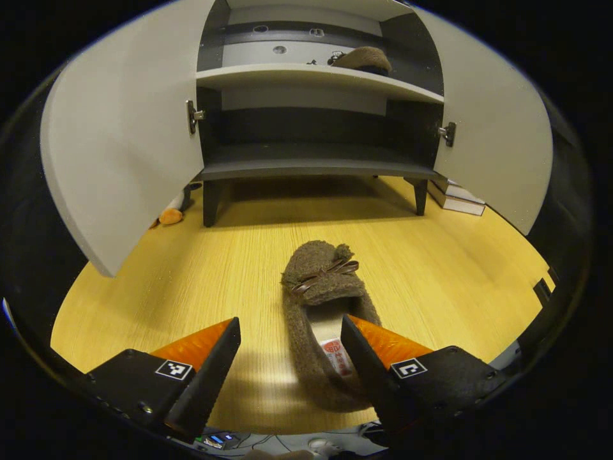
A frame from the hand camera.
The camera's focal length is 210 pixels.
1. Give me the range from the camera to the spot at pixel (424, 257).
239 mm
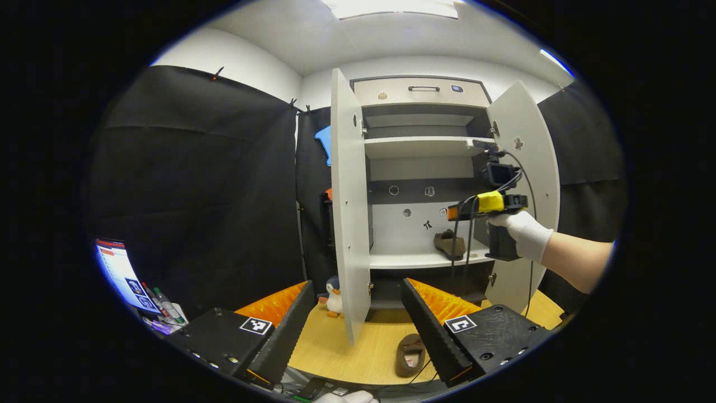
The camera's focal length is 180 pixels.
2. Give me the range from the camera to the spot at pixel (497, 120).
252 mm
